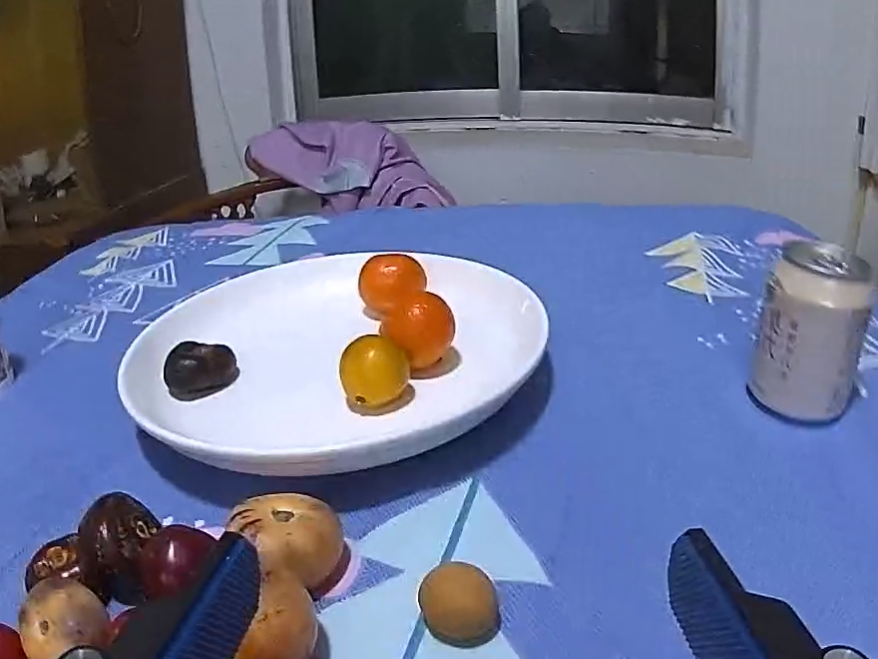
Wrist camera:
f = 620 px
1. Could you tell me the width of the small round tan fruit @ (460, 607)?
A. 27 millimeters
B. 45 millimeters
A.
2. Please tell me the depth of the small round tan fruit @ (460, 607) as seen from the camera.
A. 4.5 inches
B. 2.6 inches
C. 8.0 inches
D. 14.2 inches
C.
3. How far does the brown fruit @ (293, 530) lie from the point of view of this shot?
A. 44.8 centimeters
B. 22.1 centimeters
B.
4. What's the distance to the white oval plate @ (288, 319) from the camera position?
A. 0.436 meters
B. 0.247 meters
A.
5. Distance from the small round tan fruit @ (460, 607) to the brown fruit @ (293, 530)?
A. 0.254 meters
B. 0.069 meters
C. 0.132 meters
B.
